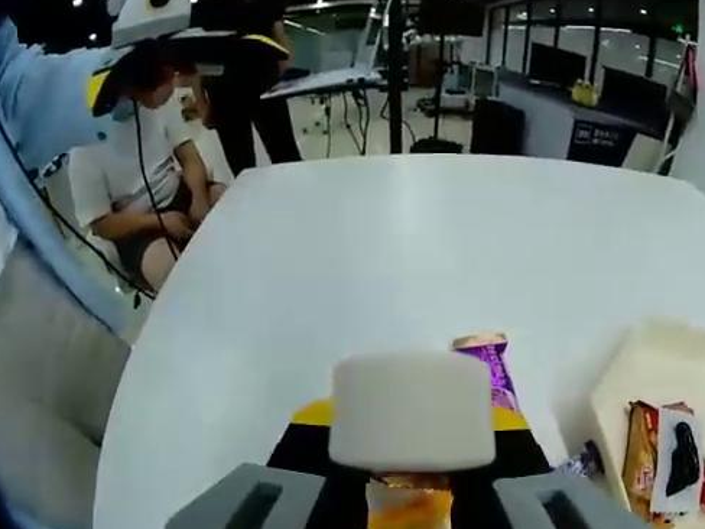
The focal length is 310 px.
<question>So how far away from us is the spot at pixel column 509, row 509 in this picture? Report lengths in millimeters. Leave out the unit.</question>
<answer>40</answer>
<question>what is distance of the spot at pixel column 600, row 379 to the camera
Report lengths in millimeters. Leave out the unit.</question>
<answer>152</answer>
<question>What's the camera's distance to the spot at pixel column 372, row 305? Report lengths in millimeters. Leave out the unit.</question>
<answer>229</answer>
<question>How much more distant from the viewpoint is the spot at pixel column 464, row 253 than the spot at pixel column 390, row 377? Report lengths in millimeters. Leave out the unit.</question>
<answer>193</answer>
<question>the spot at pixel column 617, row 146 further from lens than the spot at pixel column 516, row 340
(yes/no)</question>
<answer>Yes</answer>
